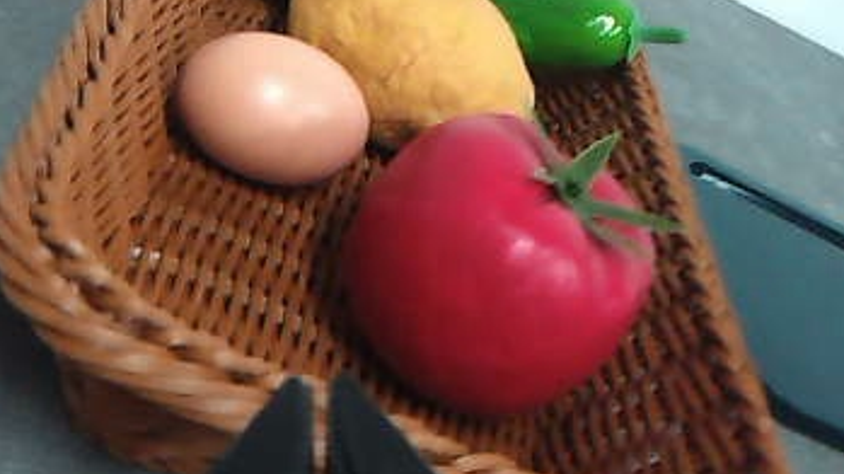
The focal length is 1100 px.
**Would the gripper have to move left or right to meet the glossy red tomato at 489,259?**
From what I can see, right.

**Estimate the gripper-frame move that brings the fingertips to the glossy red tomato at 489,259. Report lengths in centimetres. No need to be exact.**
Move the gripper 4 centimetres to the right, 5 centimetres down and 13 centimetres forward.

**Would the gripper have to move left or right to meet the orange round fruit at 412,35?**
From what I can see, right.

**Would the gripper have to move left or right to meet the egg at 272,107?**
From what I can see, left.

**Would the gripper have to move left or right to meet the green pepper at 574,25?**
From what I can see, right.

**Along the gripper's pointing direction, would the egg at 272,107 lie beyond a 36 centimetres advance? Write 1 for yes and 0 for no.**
0

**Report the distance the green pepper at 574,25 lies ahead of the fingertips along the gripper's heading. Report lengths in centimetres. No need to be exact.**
Approx. 29 centimetres.

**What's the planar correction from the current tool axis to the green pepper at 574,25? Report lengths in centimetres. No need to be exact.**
To center the green pepper at 574,25 on the tool axis, the gripper moves 9 centimetres to the right and 3 centimetres down.

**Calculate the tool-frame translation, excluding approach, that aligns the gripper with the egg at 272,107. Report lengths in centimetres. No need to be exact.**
The sideways and vertical offset from the gripper's axis to the egg at 272,107 is 1 centimetre to the left and 3 centimetres down.

